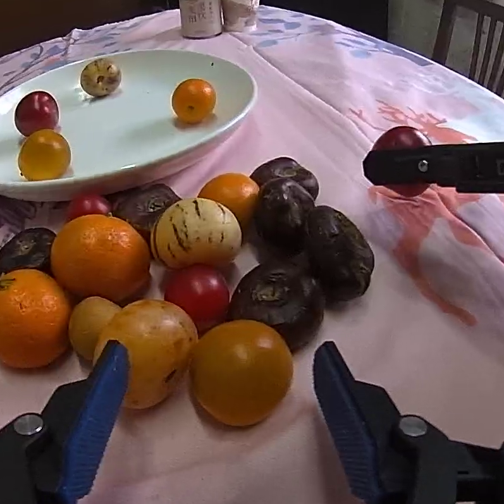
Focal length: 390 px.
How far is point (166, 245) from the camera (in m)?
0.168
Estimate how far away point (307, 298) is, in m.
0.160
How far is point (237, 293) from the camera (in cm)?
17.2
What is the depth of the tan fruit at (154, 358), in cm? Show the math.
Physical size ≈ 3.4 cm
Edge pixels: (118, 313), (176, 385)
Size in the image = √((176 − 118)² + (385 − 313)²) = 92 px
Depth = focal length × physical size ÷ size in the image = 390 × 3.4 ÷ 92 = 14.4 cm
